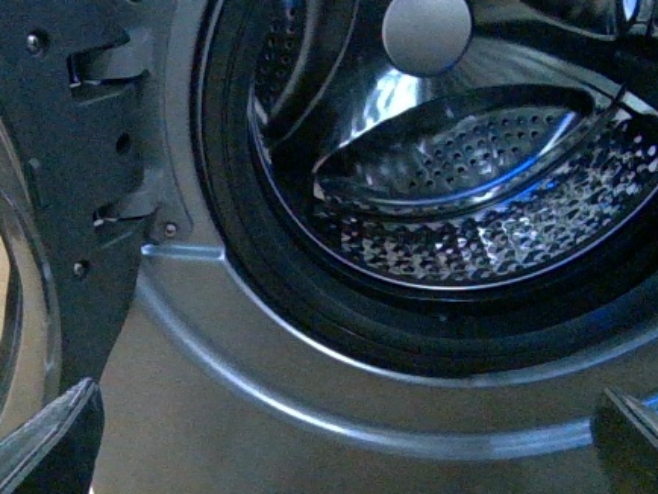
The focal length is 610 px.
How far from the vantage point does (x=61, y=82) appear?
0.293 metres

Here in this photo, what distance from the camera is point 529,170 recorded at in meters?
0.696

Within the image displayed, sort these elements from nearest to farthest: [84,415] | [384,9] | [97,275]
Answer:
[84,415], [97,275], [384,9]

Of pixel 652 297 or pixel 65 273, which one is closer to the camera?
pixel 65 273

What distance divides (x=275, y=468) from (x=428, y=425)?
144mm

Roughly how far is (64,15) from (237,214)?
0.173m

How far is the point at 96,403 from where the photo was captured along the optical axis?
0.094 metres

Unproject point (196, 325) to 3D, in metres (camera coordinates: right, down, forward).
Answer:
(-0.103, 0.061, 0.461)

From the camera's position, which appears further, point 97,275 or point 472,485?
point 472,485

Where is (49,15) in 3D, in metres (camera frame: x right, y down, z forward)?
(-0.129, -0.107, 0.278)

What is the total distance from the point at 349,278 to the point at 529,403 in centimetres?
18.0

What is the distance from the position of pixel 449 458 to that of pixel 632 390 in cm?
15.5

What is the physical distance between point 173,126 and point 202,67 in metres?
0.043

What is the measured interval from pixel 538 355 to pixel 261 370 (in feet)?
0.730

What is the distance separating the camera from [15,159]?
26.9cm

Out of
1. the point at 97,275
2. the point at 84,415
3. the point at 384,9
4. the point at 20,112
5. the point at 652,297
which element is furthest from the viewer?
the point at 384,9

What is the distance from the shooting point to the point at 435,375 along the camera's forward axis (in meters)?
0.494

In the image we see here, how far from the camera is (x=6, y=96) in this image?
26.1 cm

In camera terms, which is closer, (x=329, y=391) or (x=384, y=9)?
(x=329, y=391)

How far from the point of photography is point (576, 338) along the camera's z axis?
0.485 m

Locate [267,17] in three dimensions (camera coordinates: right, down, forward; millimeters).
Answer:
(-36, -134, 363)

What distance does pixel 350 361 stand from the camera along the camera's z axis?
480 millimetres

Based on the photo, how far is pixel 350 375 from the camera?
0.486 meters
